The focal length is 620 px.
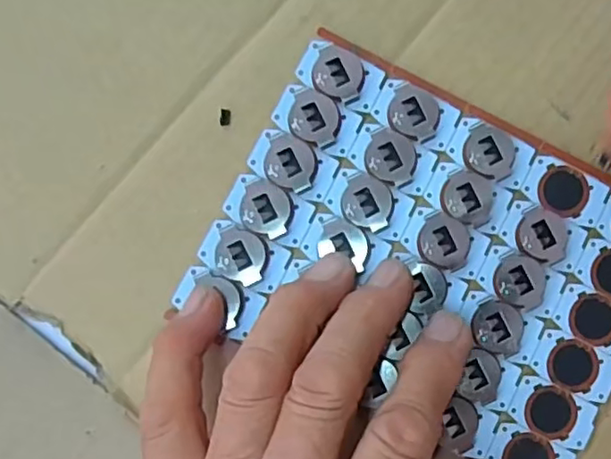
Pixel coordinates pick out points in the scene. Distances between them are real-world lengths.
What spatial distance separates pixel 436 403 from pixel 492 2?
0.148 meters

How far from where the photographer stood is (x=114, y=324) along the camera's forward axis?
22.7 cm

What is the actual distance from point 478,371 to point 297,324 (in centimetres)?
6.5

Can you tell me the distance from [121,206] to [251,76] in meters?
0.065

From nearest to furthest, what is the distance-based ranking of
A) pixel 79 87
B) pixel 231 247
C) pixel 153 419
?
pixel 153 419 < pixel 231 247 < pixel 79 87

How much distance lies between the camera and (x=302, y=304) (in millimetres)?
193

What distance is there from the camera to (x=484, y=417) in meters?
0.202

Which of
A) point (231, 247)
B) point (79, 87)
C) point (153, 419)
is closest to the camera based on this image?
point (153, 419)

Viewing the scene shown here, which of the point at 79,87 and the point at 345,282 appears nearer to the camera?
the point at 345,282

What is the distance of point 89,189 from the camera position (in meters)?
0.238

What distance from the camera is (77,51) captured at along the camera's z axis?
9.78 inches

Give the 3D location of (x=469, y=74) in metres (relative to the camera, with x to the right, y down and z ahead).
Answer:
(0.060, -0.056, 0.224)

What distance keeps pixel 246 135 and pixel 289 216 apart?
3.5 cm

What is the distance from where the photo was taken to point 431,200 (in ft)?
0.712

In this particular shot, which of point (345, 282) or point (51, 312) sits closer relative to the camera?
point (345, 282)

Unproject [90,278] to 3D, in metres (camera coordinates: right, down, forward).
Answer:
(-0.072, 0.018, 0.232)

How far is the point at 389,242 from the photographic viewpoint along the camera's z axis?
0.216 m

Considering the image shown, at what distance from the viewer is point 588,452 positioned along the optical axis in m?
0.196

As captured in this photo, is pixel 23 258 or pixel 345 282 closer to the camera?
pixel 345 282

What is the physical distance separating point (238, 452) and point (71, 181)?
11.9 cm

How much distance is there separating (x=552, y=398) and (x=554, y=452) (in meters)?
0.018

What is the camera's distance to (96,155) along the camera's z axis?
9.45 inches

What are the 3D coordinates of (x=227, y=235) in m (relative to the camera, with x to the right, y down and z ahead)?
(-0.025, 0.003, 0.222)
